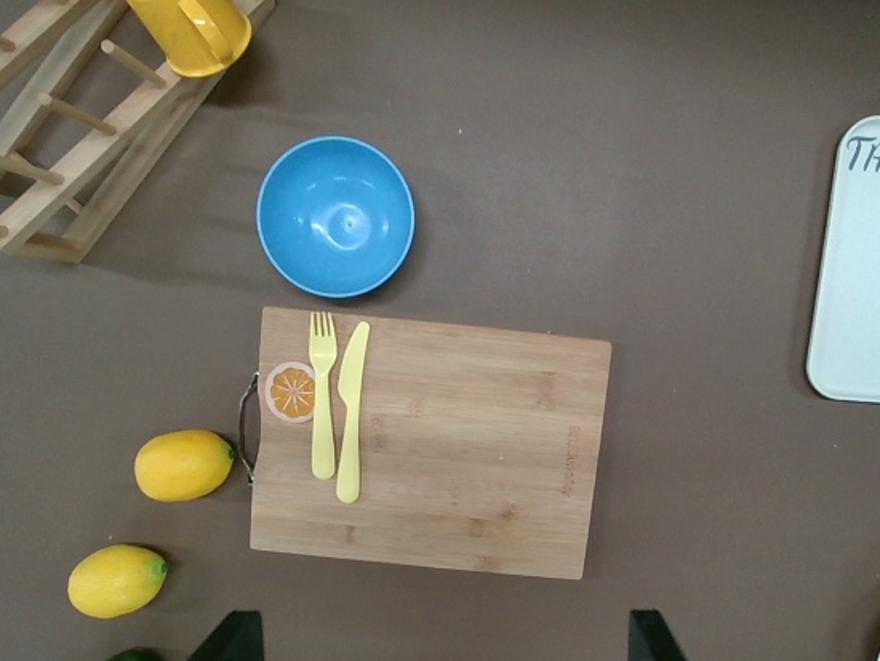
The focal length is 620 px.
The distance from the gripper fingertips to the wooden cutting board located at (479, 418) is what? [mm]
About 431 millimeters

